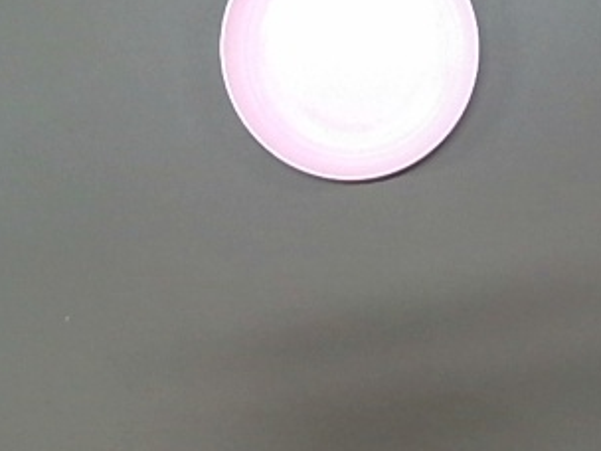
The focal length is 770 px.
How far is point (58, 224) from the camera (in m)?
0.632
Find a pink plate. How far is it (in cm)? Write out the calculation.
Location: (348, 36)
Endpoints: (222, 48), (477, 48)
Span in the image = 477 - 222 = 255 px
Real span ≈ 19.6 cm
Distance from the camera = focal length * real span / span in the image = 770 * 19.6 / 255 = 59.2 cm
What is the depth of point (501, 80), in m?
0.606
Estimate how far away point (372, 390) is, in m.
0.642
